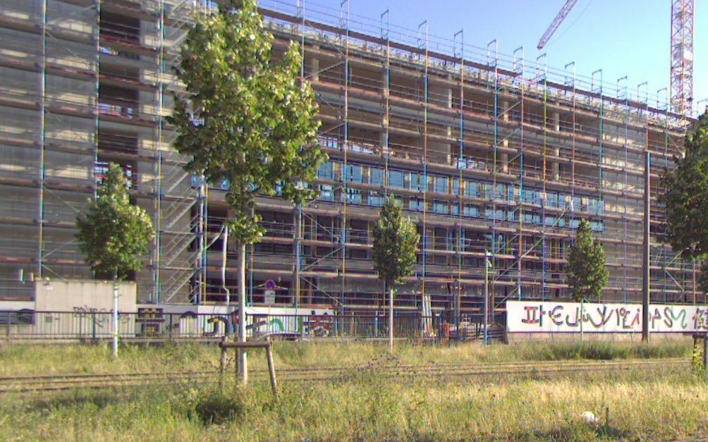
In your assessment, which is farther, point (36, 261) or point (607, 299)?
point (607, 299)

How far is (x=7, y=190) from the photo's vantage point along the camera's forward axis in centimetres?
4147

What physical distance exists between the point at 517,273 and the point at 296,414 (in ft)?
153

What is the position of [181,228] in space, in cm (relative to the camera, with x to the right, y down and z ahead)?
(-995, 50, 4314)

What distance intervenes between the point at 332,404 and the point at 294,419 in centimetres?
89

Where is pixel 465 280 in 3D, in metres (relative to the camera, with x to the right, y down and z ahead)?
(8.70, 4.42, 53.06)

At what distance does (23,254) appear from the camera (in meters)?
39.7

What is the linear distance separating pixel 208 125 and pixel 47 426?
390 cm

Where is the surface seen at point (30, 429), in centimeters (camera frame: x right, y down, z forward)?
(-347, 220, 794)

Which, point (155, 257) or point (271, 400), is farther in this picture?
point (155, 257)

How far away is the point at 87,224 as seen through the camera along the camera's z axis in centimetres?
2336

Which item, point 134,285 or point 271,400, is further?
point 134,285

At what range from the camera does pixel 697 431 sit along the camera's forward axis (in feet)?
22.6

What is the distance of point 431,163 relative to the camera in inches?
2025

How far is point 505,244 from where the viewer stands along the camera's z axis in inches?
2135

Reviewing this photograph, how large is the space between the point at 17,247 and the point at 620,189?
148ft

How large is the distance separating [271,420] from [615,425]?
3.82 meters

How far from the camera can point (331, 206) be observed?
47278mm

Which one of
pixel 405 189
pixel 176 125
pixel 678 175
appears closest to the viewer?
pixel 176 125

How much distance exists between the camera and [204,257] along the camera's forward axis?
45383mm

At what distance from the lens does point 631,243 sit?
201ft

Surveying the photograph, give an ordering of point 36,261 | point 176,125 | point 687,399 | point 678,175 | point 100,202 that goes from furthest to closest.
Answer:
point 36,261
point 100,202
point 678,175
point 176,125
point 687,399

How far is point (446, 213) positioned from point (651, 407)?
45.1m
